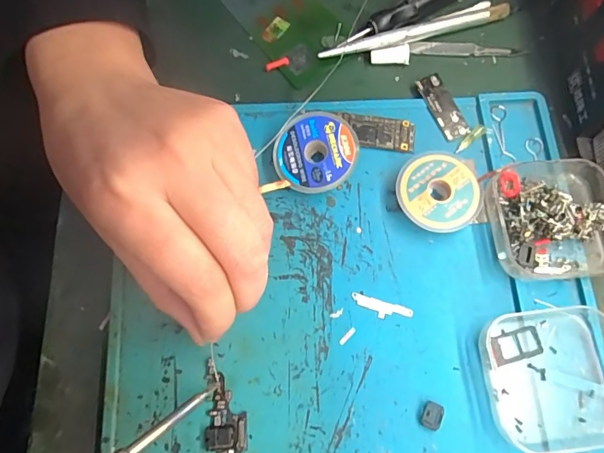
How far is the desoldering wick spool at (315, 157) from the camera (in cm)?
23.1
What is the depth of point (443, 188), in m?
0.222
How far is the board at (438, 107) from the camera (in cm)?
25.0
